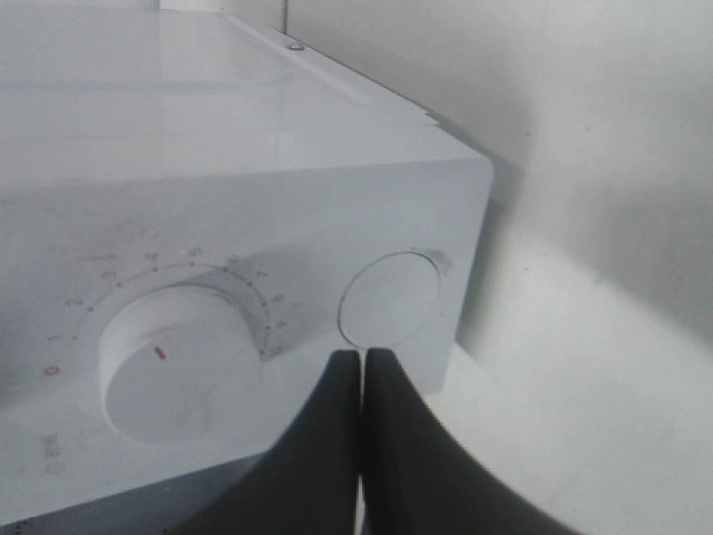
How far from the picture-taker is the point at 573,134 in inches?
6.15

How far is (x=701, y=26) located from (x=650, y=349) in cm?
7.6

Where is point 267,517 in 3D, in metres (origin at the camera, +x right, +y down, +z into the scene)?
(-0.010, 0.030, 0.062)

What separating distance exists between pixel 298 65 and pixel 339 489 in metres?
0.233

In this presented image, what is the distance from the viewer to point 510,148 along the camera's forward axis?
0.589ft

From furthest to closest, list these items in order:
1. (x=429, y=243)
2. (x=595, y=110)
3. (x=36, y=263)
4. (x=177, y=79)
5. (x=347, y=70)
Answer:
(x=347, y=70) → (x=177, y=79) → (x=429, y=243) → (x=595, y=110) → (x=36, y=263)

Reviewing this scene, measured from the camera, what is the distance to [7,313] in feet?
0.429

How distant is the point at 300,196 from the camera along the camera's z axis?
151mm

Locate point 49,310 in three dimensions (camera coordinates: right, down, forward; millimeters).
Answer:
(-74, 16, 135)

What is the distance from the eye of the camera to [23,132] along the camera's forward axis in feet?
0.483

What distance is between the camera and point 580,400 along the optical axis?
16.3cm

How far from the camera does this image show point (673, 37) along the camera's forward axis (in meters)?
0.127

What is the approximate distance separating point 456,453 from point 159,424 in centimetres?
9.5

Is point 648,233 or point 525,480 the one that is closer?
point 648,233

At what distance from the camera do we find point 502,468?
0.200 meters

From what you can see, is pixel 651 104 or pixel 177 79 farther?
pixel 177 79

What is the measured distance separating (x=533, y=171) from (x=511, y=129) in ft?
0.054

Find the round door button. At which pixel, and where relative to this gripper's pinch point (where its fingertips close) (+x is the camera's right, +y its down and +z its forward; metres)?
(392, 300), offset (0.012, -0.013, 0.063)
